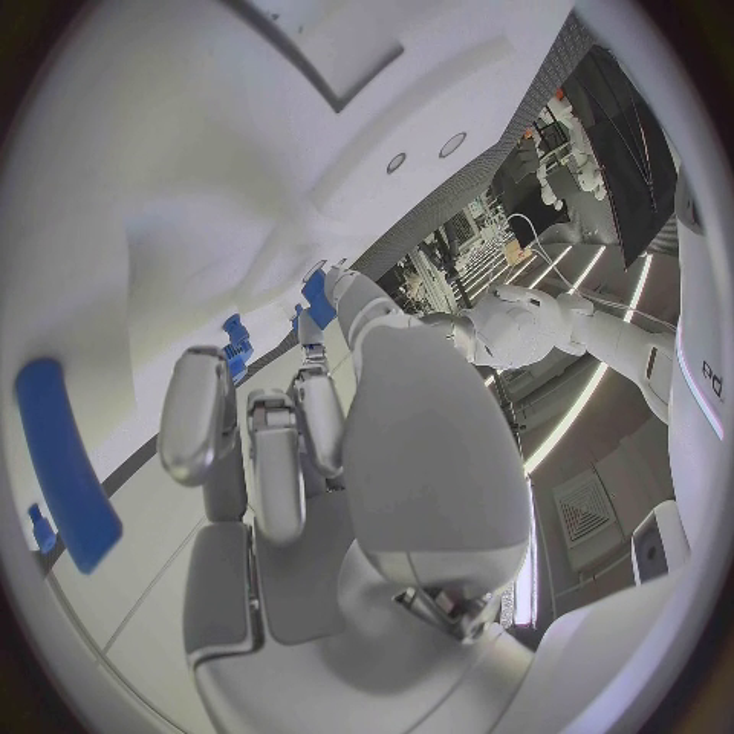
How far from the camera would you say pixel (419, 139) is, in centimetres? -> Close to 7.9 centimetres.
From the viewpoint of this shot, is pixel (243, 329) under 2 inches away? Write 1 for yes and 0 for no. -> 0
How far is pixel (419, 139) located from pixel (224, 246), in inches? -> About 4.0 inches apart.
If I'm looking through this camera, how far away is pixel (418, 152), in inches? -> It's about 3.5 inches away.
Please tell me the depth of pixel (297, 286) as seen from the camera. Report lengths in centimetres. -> Its depth is about 16.2 centimetres.
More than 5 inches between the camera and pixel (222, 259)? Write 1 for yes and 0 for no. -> 0
